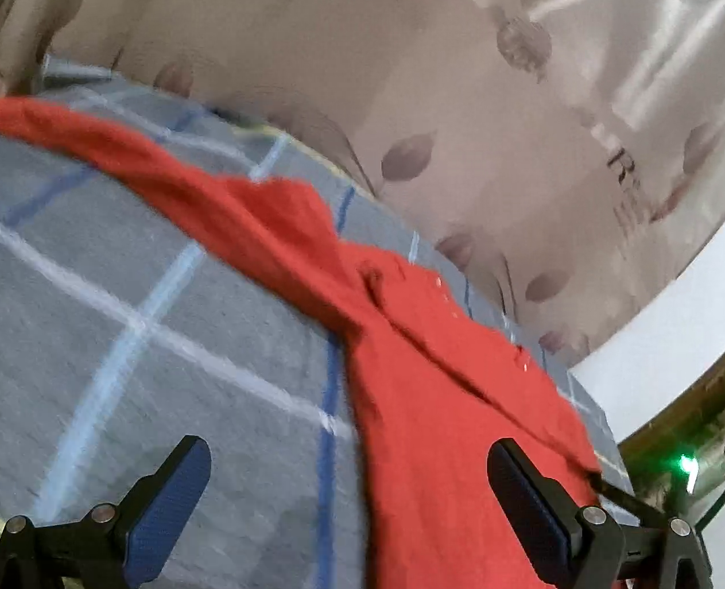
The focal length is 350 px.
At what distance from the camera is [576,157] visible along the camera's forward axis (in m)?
0.387

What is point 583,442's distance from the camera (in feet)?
1.164

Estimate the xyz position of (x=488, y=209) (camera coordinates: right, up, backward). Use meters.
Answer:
(0.173, 0.120, -0.458)

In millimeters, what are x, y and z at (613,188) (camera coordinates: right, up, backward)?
(350, 159, -388)

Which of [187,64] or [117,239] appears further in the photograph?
[187,64]

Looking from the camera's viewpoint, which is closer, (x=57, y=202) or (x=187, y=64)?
(x=57, y=202)

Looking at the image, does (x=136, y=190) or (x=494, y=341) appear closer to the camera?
(x=136, y=190)

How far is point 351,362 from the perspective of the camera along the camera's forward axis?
208 mm

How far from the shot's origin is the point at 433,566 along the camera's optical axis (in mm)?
134

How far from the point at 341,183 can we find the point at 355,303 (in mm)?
224

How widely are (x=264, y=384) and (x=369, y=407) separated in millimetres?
61

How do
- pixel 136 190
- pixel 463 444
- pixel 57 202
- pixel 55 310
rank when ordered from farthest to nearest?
1. pixel 463 444
2. pixel 136 190
3. pixel 57 202
4. pixel 55 310

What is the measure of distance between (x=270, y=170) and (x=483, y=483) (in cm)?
34.6

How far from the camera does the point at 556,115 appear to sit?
36.8 cm

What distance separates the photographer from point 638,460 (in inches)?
33.99

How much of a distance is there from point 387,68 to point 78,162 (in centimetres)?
33.5

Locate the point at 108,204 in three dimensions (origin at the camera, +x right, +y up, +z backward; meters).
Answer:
(-0.155, 0.061, -0.172)

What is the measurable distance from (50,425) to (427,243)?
458 mm

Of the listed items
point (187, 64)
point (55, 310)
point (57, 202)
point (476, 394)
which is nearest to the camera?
point (55, 310)

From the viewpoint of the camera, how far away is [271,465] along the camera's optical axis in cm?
13.3

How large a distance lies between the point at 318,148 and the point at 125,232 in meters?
0.301

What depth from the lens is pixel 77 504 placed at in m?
0.071

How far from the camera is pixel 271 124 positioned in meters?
0.389
